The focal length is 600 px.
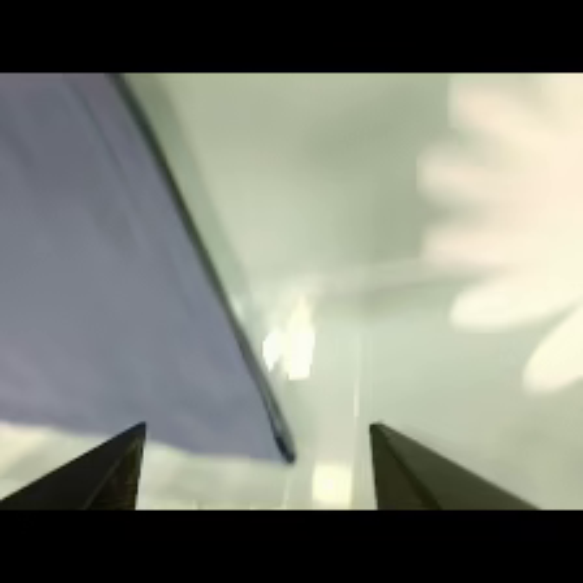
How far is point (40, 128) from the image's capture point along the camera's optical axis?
211 millimetres

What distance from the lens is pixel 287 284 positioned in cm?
20.9

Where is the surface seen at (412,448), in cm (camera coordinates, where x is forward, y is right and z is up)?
(17.0, 4.5, -3.6)

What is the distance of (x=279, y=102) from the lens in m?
0.168

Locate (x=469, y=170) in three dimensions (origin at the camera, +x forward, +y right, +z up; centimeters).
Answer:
(15.8, 5.7, 4.1)

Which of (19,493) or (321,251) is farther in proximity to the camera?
(321,251)

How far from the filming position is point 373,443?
19.2cm

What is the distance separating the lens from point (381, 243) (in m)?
0.184

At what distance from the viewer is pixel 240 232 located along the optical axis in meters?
0.202

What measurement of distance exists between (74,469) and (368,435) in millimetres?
127

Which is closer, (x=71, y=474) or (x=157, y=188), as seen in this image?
(x=71, y=474)

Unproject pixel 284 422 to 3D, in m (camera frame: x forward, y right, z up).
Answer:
(0.258, 0.014, -0.043)

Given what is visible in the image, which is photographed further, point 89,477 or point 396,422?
point 396,422

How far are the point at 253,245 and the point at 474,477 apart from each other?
0.101 m

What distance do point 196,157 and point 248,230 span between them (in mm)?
29

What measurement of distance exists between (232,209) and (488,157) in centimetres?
8.0

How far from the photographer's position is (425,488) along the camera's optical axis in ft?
0.493

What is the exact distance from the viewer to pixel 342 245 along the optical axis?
19.0 cm

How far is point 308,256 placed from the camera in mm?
198

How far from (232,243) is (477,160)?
0.276 ft
